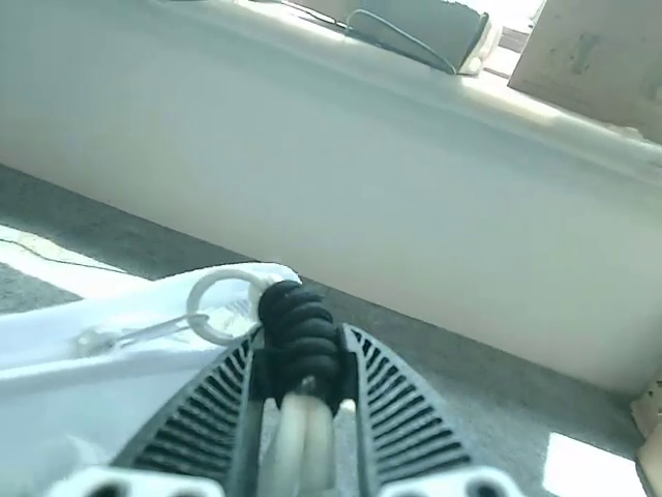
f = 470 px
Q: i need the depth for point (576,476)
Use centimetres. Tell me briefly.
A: The picture puts point (576,476) at a depth of 40.5 centimeters.
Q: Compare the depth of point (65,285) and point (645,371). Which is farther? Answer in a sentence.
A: Of the two, point (65,285) and point (645,371), the farther is point (645,371).
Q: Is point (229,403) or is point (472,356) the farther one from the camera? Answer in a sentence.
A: Given point (229,403) and point (472,356), the farther one from the lens is point (472,356).
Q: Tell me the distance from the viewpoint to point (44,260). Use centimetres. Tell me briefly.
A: In camera coordinates, point (44,260) has a depth of 45.8 centimeters.
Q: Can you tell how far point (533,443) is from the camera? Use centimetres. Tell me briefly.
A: The distance from the camera to point (533,443) is 42.7 centimeters.
